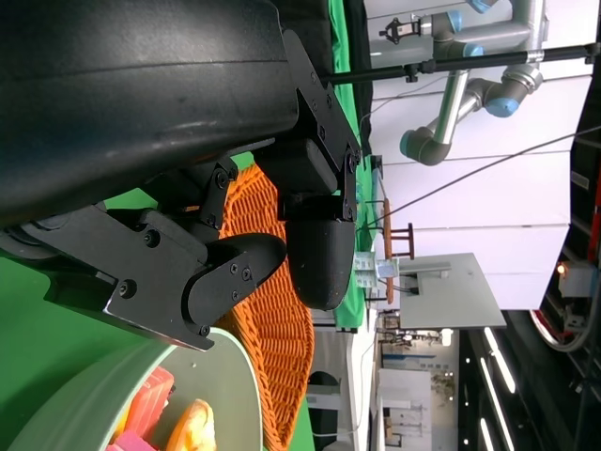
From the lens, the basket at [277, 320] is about 49.9 centimetres away.
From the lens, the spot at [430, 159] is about 144.1 centimetres away.
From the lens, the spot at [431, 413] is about 545.5 centimetres away.
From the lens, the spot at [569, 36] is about 152.9 centimetres away.
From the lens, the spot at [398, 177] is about 204.6 centimetres away.
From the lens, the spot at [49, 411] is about 17.5 centimetres away.
